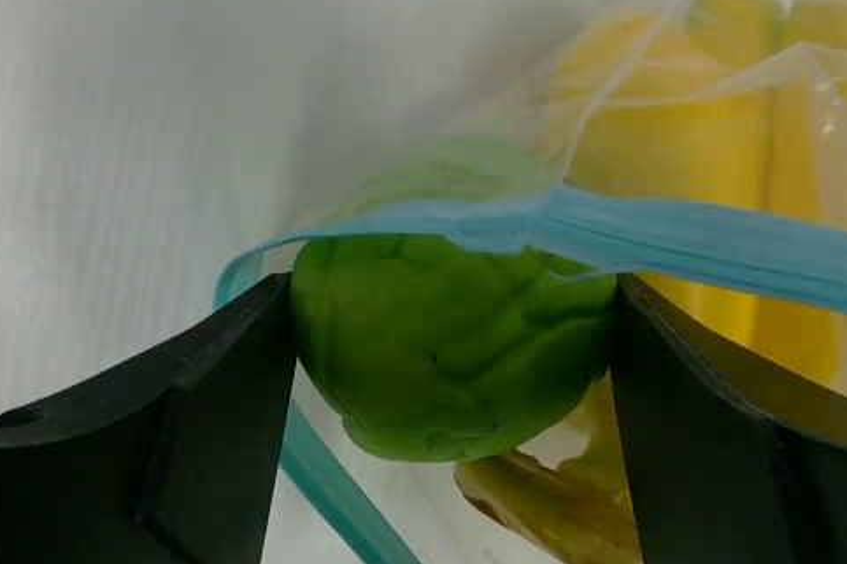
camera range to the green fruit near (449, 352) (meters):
0.115
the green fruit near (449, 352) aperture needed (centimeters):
4.0
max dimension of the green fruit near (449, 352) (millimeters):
56
